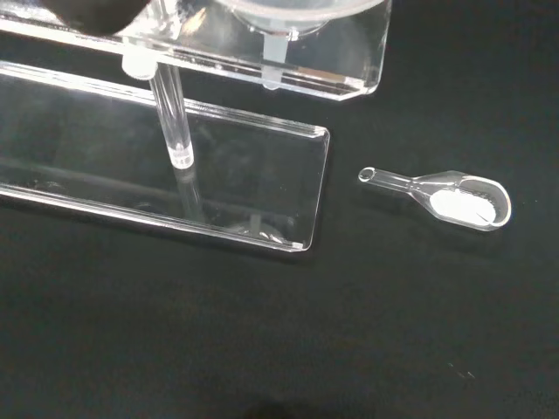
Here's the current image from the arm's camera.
What depth does the camera see pixel 132,393 at, in cm?
Answer:
Estimated at 32.2 cm.
Nearer to camera: pixel 238,360, or pixel 129,37?
Answer:
Closer: pixel 129,37
How far are pixel 50,138 and pixel 250,310 from each other, in cm?
Answer:
That's roughly 18.3 cm.
how far is pixel 132,393 from pixel 120,346 in real life
Measure in cm.
Answer:
Close to 2.9 cm.
What's the distance between pixel 238,360 and pixel 129,37, in cm?
Answer:
Looks like 21.0 cm.
